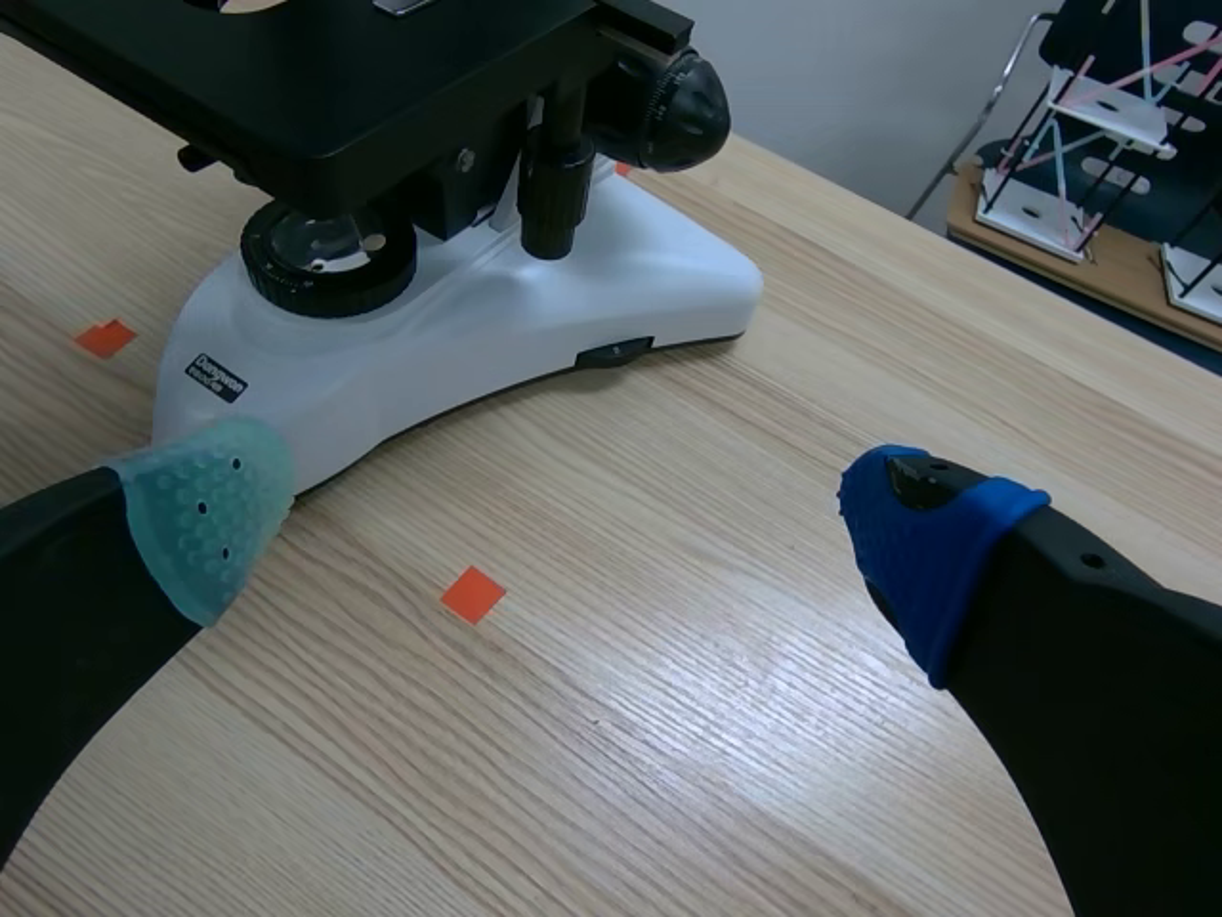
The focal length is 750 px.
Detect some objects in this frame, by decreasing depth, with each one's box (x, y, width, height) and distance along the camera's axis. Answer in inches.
- orange tape square: [74, 319, 63, 40]; 13.6 in
- orange tape square: [441, 567, 65, 58]; 12.2 in

